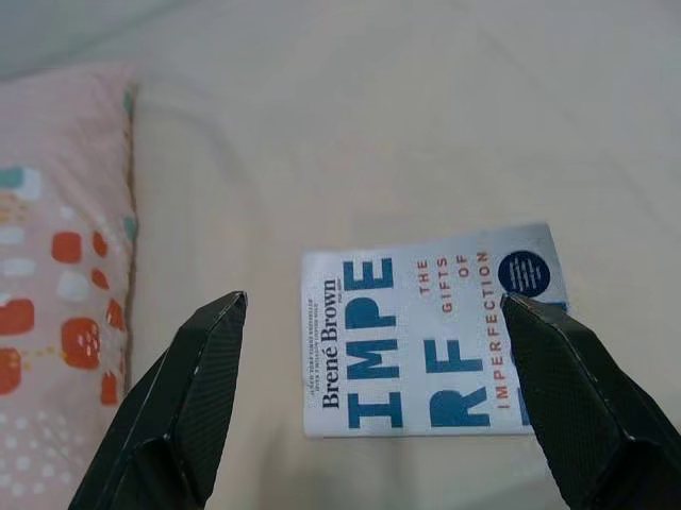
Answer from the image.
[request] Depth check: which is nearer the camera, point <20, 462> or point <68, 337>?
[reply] point <20, 462>
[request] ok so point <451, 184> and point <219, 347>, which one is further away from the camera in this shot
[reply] point <451, 184>
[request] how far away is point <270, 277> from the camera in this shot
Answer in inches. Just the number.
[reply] 16.5
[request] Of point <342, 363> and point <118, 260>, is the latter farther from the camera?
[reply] Yes.
